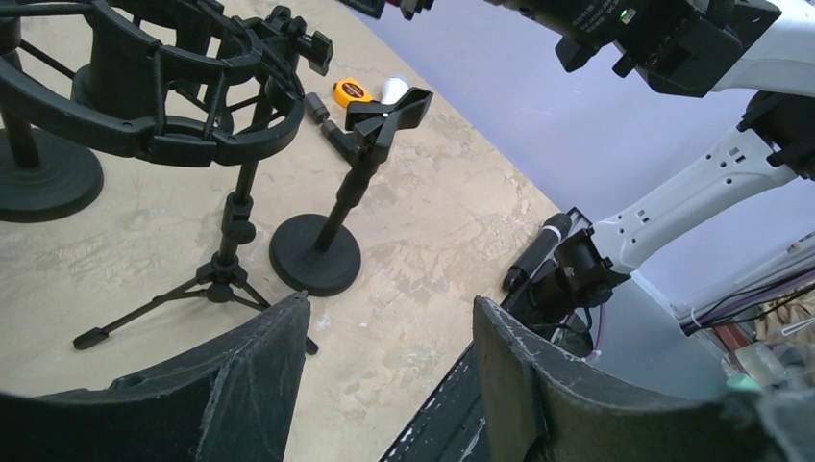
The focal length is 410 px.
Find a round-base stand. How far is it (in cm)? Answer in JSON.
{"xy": [315, 271], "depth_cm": 47.0}
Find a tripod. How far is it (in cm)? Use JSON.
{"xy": [222, 273], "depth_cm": 36.6}
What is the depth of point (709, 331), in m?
0.794
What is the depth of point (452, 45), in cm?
83.9
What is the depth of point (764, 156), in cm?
39.3
